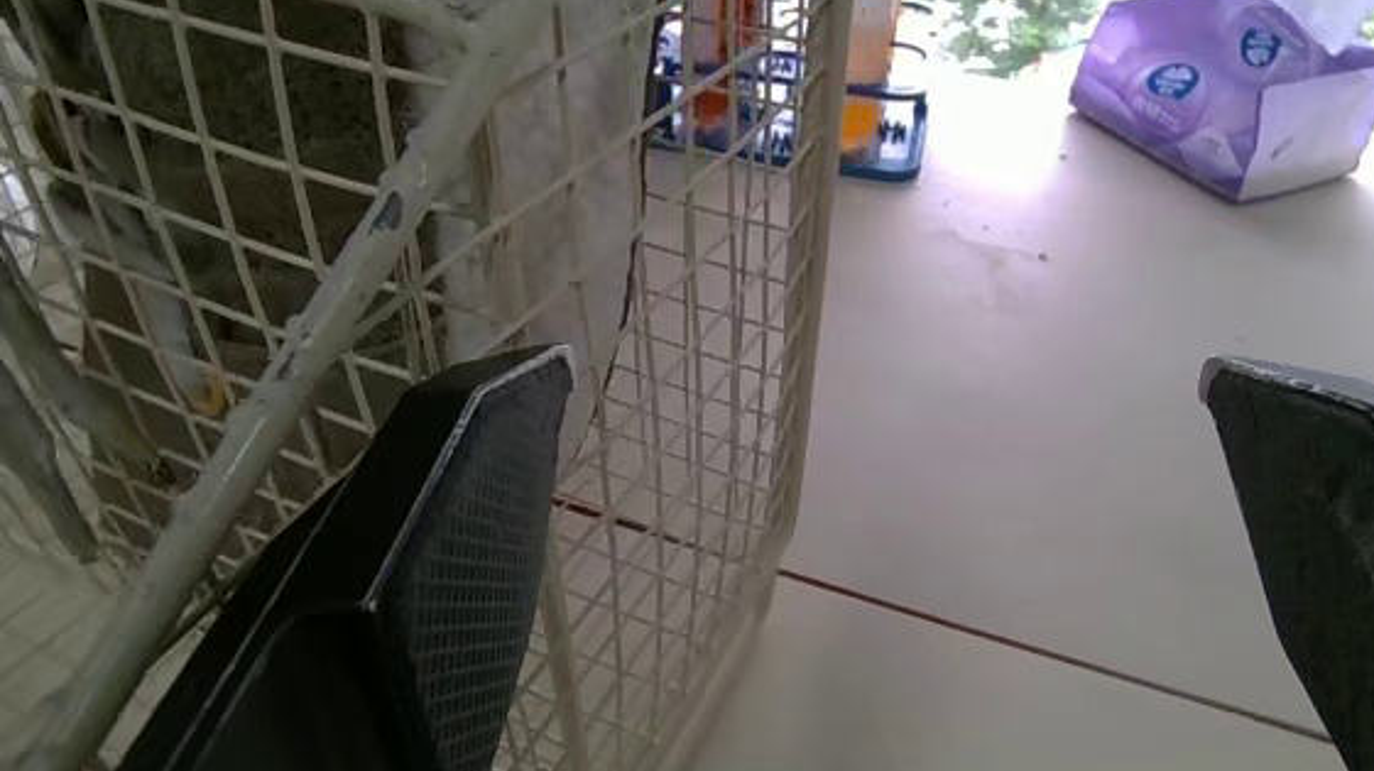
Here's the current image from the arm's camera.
Between the basket and the purple tissue box, the one lying at greater depth is the purple tissue box.
The physical length of the purple tissue box comes to roughly 164 millimetres.
The true width of the purple tissue box is 100 millimetres.
